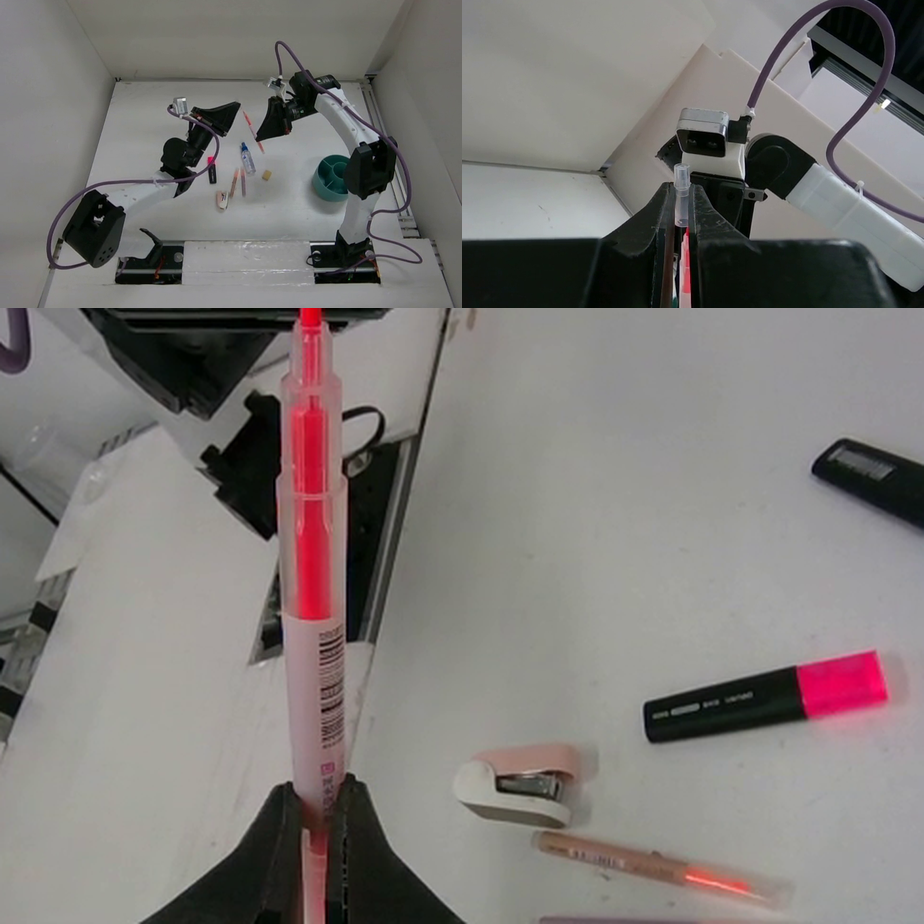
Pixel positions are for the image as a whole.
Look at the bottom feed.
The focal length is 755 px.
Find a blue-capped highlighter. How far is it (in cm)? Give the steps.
Position in the image: (892, 485)
Endpoints: (881, 509), (905, 457)
Apparent size = √((905 - 881)² + (509 - 457)²) = 57 px
Real size ≈ 2.7 cm
Distance from the camera = focal length × real size / apparent size = 755 × 2.7 / 57 = 35.8 cm
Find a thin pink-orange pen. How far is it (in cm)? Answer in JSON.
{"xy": [309, 530], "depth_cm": 11.0}
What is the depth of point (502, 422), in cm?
57.8
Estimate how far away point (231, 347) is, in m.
0.28
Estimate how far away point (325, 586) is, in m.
0.11
